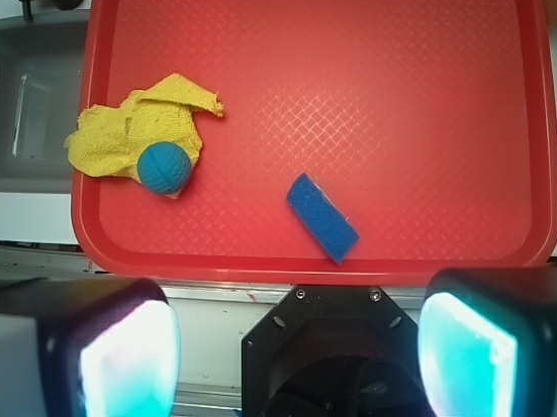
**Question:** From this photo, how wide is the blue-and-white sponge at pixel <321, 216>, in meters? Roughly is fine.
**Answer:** 0.03 m

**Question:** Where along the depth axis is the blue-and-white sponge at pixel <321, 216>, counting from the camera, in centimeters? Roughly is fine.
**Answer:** 26 cm

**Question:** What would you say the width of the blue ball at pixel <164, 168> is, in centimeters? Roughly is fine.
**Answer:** 4 cm

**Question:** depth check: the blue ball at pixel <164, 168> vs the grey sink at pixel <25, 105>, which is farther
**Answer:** The grey sink

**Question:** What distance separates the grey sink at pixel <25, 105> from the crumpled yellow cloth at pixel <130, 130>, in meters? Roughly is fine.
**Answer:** 0.16 m

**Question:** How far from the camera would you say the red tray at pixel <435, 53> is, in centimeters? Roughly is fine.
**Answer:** 29 cm

